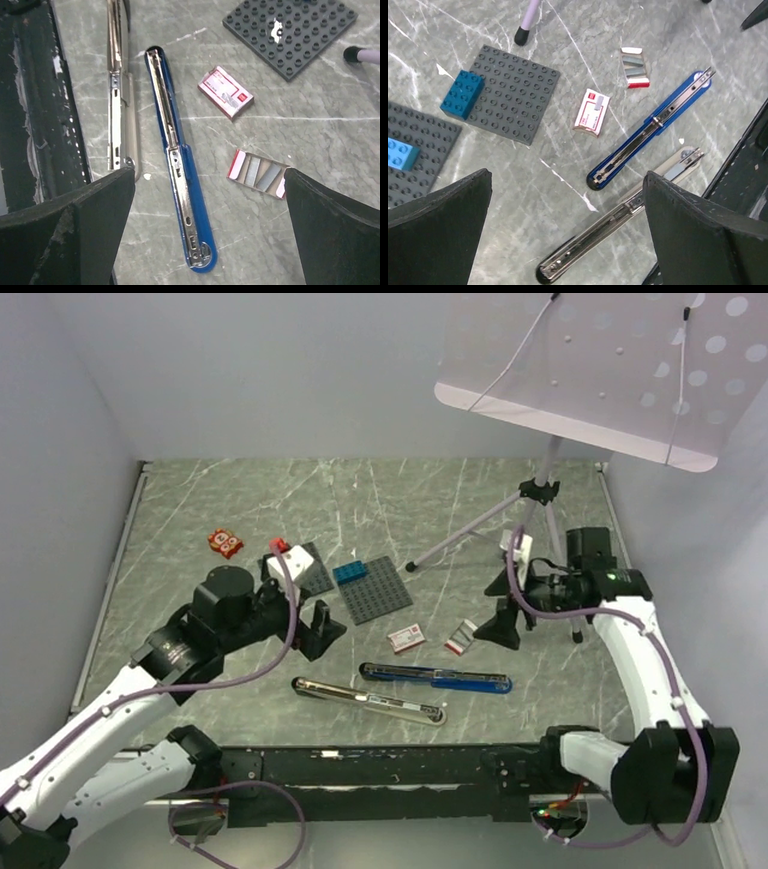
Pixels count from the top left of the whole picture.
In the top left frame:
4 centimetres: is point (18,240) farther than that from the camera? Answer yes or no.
Yes.

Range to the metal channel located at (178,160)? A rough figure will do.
Depth: 31 centimetres.

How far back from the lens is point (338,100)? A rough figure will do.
The camera is 30 centimetres from point (338,100).

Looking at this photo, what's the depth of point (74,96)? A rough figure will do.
Roughly 39 centimetres from the viewpoint.

